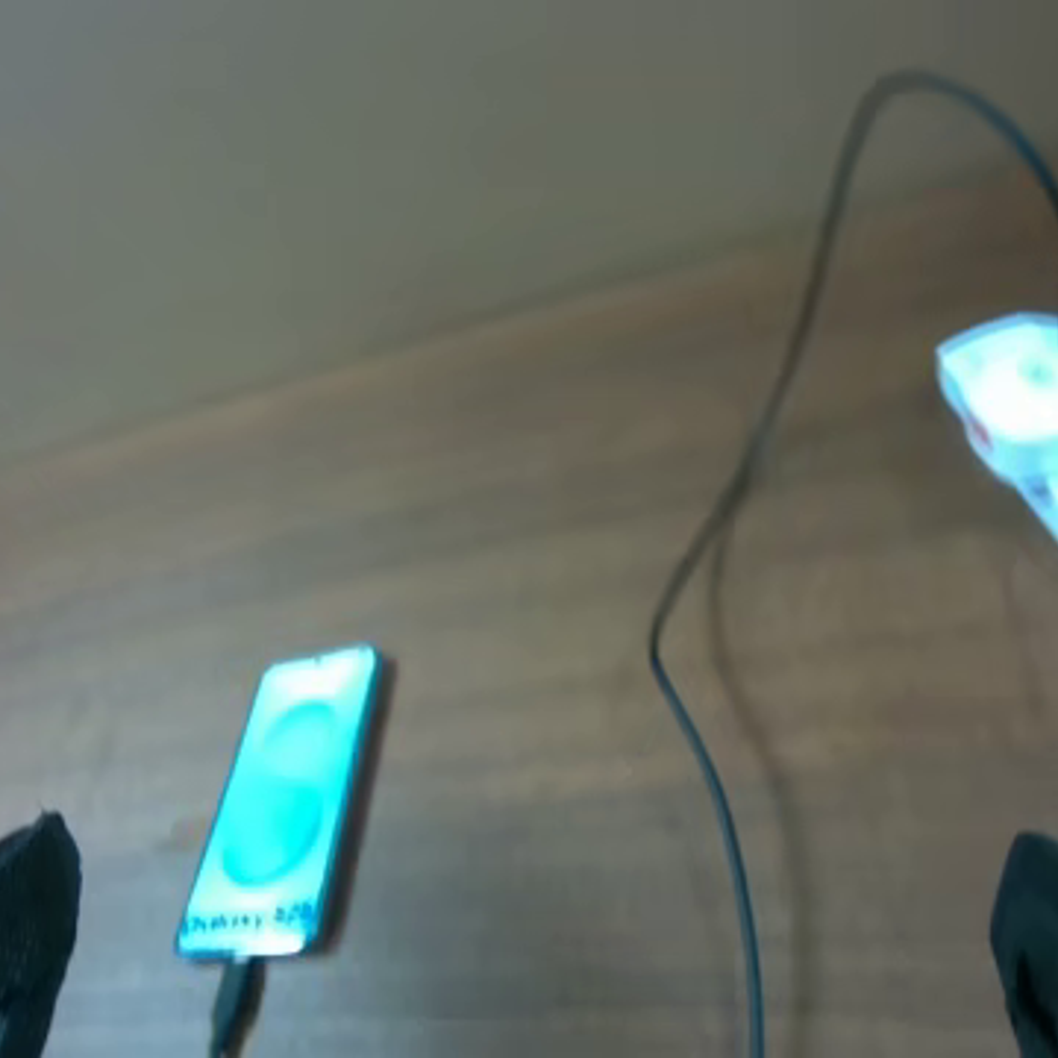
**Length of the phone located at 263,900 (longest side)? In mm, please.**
About 148 millimetres.

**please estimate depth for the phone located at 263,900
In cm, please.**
It's 38.2 centimetres away.

